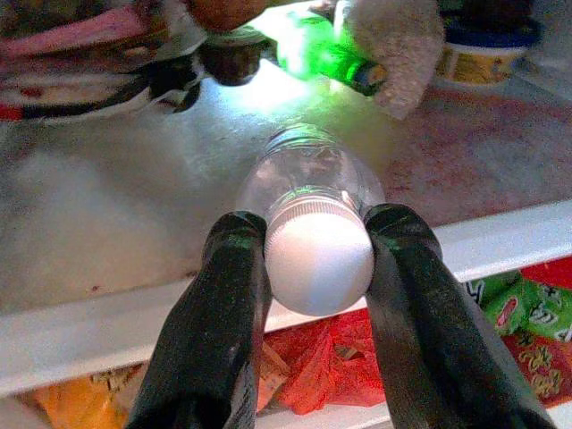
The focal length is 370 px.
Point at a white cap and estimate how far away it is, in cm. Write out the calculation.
Position in the image: (318, 252)
Endpoints: (319, 197), (319, 315)
Size in pixels = 315 − 197 = 118 px
Physical size ≈ 2.9 cm
Distance from the camera = focal length × physical size ÷ size in pixels = 370 × 2.9 ÷ 118 = 9.1 cm
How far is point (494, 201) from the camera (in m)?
0.240
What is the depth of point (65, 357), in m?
0.149
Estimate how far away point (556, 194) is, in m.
0.245
